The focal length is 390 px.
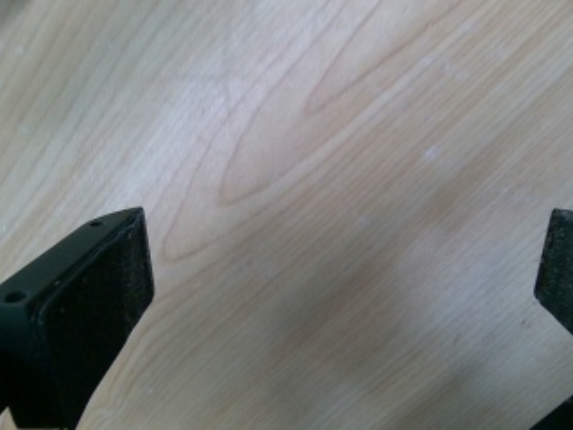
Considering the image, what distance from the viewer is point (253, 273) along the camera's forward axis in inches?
5.28

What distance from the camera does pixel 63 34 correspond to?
0.421 feet

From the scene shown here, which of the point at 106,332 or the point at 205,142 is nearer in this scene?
the point at 106,332

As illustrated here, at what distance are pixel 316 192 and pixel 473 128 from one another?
0.173ft

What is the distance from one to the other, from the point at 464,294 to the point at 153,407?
12.1 cm

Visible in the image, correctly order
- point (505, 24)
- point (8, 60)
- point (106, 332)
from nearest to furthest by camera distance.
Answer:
point (106, 332), point (505, 24), point (8, 60)

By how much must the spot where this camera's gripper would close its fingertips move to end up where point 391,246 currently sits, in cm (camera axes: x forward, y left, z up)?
(1.5, -2.0, -0.8)

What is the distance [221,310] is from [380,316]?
5.5 cm

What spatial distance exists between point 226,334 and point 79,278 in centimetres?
8.1

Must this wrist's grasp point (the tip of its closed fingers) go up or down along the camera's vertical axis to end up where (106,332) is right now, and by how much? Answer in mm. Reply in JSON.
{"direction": "down", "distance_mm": 20}

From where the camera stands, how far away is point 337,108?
0.399ft

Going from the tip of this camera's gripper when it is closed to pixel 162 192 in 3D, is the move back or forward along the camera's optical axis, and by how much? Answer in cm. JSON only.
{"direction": "forward", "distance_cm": 2.3}

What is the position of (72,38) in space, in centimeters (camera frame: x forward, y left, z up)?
(12.8, 6.9, 5.7)

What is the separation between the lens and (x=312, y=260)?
0.13 metres

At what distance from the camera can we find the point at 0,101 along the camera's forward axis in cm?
13.5

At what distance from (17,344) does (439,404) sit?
0.13 m

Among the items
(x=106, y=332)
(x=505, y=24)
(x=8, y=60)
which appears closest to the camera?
(x=106, y=332)

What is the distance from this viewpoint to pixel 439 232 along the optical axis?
0.406 ft

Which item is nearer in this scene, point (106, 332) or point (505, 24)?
point (106, 332)

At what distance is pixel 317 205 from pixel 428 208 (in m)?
0.04

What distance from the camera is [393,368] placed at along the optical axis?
0.13 meters

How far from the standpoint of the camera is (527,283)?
12.3 centimetres

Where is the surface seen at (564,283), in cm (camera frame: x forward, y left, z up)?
(8.0, -5.9, -1.5)

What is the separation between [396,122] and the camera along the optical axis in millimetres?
120

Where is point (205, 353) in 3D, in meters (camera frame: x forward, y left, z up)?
(0.142, 0.029, -0.050)

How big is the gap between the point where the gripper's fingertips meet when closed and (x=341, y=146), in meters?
0.03
